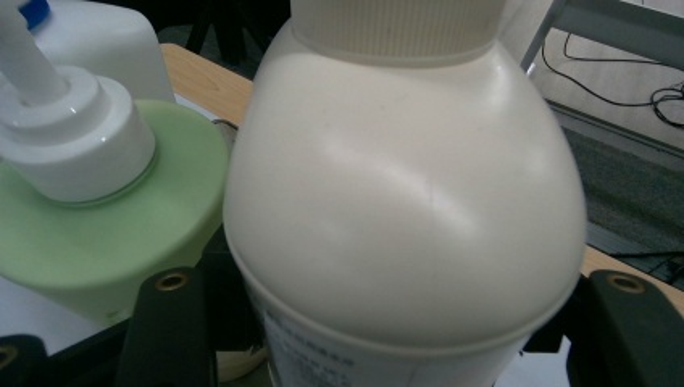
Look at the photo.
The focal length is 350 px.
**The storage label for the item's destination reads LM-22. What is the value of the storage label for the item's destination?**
The storage label for the destination is LM-22.

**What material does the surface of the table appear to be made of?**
Wood or wood-effect laminate

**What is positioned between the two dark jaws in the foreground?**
A white bottle with a ridged cap

**Measure the surface at (x=647, y=228) to the point at (x=404, y=212), straight line. Measure in millimeters. Roughly is fine. Return JSON.**
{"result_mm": 1433}

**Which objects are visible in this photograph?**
Bottles, gripper jaws, a table and cables

**Determine whether the green pump bottle at (x=104, y=234) is positioned farther from the camera than the point at (x=404, y=212). Return JSON.**
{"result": true}

